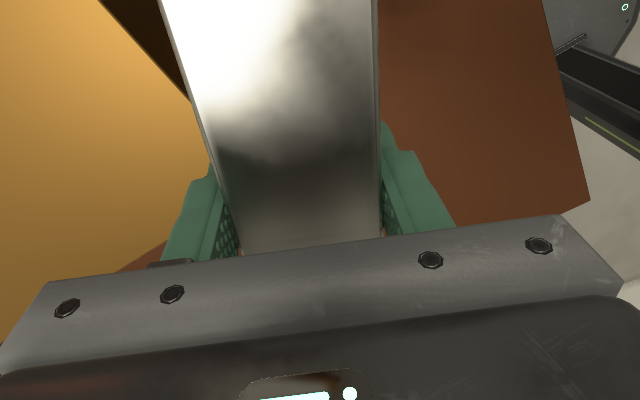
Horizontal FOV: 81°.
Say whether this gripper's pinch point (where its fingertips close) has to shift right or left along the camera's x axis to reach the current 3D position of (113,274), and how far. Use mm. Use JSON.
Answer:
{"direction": "left", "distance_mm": 37}

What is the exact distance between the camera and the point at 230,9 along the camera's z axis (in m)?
0.085

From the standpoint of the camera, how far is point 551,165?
1.712ft

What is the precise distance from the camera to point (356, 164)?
0.110 meters

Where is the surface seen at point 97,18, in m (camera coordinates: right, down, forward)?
(-0.129, -0.105, 0.216)

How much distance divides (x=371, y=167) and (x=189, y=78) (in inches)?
2.17

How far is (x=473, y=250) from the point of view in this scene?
0.238 feet

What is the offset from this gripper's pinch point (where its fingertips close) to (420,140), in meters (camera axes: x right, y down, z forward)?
(0.137, -0.056, 0.321)

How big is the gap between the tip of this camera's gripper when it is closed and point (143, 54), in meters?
0.139

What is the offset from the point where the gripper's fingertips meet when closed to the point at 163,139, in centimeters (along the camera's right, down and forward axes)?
(-10.3, -2.1, 10.1)

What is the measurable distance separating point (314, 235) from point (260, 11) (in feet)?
0.226

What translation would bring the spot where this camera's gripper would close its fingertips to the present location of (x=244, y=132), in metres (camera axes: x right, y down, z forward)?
(-0.013, 0.003, -0.060)

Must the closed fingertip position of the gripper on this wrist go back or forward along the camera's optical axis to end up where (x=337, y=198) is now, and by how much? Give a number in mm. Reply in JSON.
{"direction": "back", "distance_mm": 45}

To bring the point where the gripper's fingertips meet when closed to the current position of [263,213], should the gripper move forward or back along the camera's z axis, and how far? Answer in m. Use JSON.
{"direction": "back", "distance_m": 0.044}

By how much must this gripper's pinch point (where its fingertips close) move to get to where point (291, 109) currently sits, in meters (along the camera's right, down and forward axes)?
(0.000, -0.003, -0.063)

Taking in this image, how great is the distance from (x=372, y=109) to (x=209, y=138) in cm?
4.5

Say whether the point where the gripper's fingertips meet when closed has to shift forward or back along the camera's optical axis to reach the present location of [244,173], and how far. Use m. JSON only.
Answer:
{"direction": "back", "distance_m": 0.053}

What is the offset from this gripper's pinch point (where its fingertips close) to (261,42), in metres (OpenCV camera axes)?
(-0.007, -0.016, -0.073)

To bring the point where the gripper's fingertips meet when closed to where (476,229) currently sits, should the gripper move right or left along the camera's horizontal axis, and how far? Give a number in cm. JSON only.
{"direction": "right", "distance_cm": 3.9}

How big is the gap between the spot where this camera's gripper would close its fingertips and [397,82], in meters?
0.313
